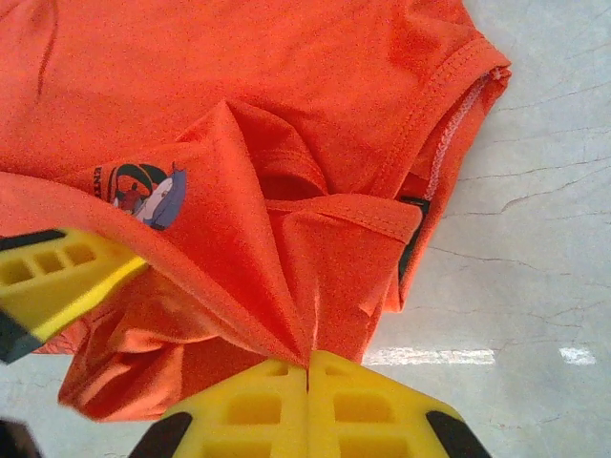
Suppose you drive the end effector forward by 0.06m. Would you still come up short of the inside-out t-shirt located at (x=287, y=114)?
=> Yes.
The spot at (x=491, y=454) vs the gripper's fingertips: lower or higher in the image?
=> The spot at (x=491, y=454) is lower in the image.
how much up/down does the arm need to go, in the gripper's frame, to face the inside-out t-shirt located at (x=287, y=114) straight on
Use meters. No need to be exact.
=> Should be 0.04m up.
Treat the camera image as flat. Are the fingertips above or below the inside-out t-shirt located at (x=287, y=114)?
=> In the camera image, the fingertips are below the inside-out t-shirt located at (x=287, y=114).
